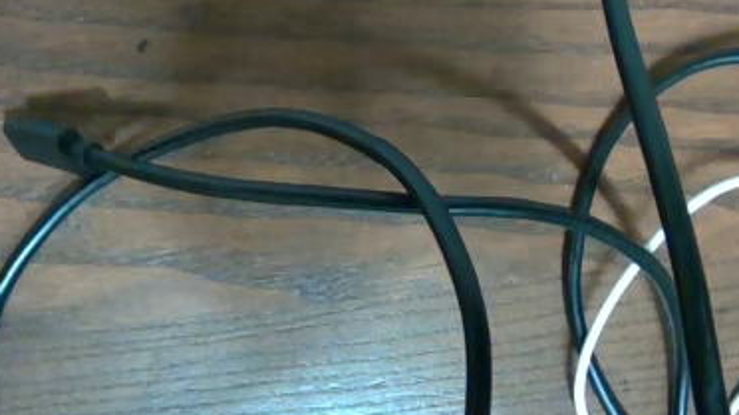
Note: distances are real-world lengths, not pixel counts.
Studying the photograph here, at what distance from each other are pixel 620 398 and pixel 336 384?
8.7 cm

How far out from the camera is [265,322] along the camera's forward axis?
0.17 meters

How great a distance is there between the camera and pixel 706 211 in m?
0.19

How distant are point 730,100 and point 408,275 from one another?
0.363ft

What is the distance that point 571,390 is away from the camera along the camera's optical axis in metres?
0.19

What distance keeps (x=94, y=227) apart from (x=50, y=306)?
2.3 cm

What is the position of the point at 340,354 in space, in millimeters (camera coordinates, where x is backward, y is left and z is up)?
(-178, 8, -41)

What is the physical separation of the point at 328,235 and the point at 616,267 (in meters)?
0.09

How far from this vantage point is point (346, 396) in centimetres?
17.9

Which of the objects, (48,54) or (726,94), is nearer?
(48,54)

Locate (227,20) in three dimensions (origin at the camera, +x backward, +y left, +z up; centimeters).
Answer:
(-17.2, 3.6, 4.8)

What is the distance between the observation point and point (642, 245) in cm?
18.8

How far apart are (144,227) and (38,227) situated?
2.5cm

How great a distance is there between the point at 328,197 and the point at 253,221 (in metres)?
0.02

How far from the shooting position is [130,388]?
0.17m

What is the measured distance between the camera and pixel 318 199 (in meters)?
0.17

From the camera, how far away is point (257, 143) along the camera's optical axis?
174 mm

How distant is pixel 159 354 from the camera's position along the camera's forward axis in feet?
0.56

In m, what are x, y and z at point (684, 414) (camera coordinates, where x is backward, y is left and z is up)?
(-0.189, -0.097, -0.064)
